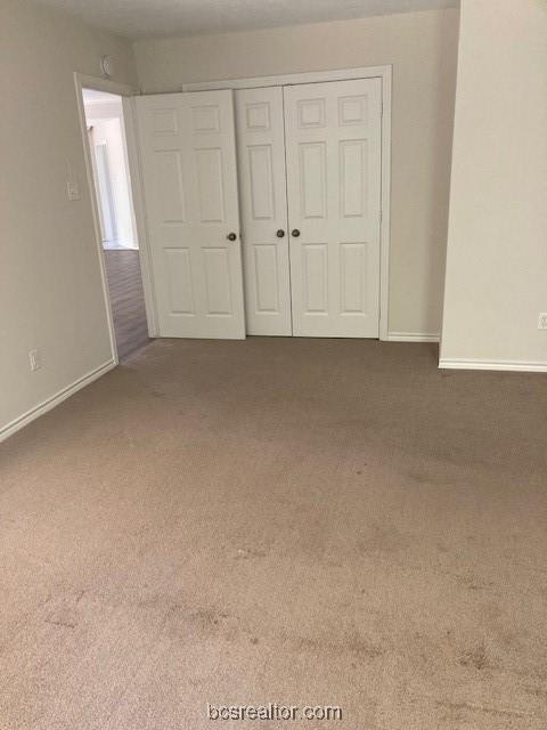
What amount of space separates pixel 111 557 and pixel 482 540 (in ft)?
4.75

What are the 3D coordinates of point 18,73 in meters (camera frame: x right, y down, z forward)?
(-1.48, -1.69, 3.51)

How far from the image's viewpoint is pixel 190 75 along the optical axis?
4.83 meters

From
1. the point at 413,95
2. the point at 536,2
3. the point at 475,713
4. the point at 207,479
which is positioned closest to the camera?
the point at 475,713

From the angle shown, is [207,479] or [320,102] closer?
[207,479]

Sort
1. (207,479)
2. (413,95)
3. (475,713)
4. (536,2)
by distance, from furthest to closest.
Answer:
1. (413,95)
2. (536,2)
3. (207,479)
4. (475,713)

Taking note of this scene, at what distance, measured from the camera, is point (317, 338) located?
17.1ft

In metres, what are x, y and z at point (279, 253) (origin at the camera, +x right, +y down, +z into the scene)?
(0.05, -0.94, 5.09)

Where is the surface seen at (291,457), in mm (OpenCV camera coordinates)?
(90, 473, 3074)

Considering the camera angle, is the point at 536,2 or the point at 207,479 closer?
the point at 207,479

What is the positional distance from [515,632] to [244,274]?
12.6 feet

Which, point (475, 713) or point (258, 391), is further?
point (258, 391)

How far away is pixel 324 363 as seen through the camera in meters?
4.55

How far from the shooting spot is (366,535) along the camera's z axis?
7.92ft

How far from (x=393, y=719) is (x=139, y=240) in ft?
14.4

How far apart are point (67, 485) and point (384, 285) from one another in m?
3.02

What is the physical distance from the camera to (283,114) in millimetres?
4742

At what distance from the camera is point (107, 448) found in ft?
10.7

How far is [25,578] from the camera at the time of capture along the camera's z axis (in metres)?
2.23

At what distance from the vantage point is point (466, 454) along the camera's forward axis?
9.98 ft

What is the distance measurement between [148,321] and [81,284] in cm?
126

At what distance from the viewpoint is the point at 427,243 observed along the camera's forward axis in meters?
4.73

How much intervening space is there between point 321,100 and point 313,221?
91 cm
